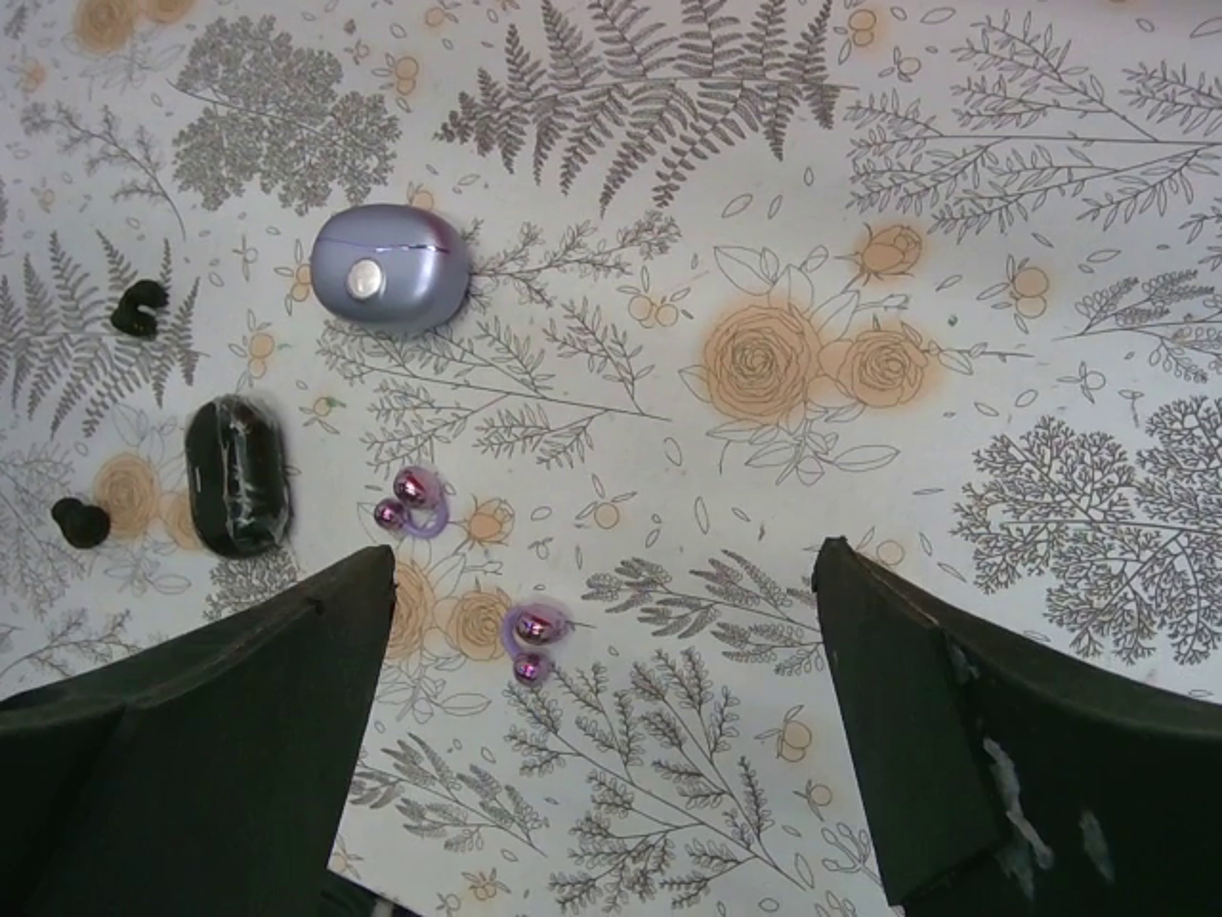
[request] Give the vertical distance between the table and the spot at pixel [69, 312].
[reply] Approximately 0.000 metres
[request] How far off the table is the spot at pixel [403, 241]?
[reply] Approximately 0.028 metres
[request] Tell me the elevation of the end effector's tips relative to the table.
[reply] Approximately 0.120 metres
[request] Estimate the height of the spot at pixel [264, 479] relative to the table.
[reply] Approximately 0.016 metres
